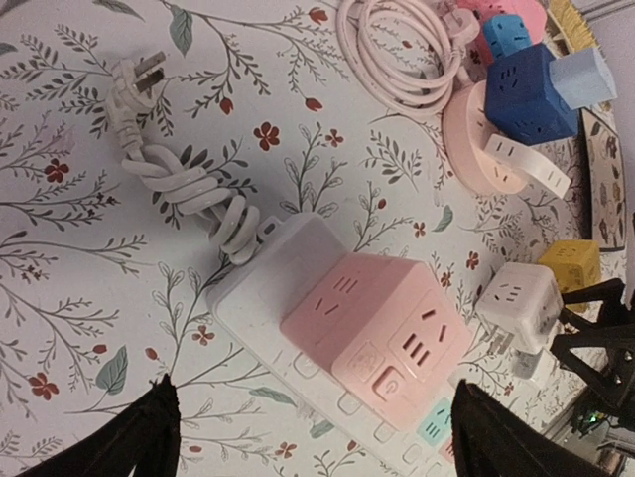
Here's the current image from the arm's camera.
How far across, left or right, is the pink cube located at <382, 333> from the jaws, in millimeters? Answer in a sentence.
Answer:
Centering the tool tip on the pink cube located at <382, 333> calls for a sideways translation of 26 mm right.
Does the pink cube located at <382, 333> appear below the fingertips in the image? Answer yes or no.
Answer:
No.
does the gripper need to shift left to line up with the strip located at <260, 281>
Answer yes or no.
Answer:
Yes.
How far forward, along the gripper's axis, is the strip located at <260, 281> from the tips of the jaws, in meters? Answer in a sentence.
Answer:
The axial distance from the jaws to the strip located at <260, 281> is 0.077 m.
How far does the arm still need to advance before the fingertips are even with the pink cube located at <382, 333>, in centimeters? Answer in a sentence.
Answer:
The forward distance from the fingertips along the approach axis to the pink cube located at <382, 333> is 3.5 cm.
